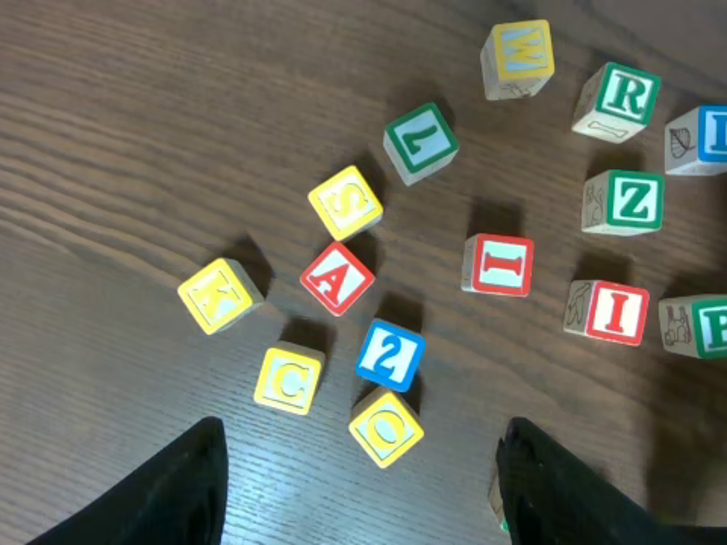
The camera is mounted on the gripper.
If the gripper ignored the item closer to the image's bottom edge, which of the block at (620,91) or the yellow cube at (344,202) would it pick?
The block

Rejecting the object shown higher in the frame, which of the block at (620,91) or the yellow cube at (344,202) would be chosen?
The yellow cube

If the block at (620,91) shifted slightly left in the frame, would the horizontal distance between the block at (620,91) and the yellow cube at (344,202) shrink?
Yes

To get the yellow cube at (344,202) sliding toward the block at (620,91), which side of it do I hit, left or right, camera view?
Left

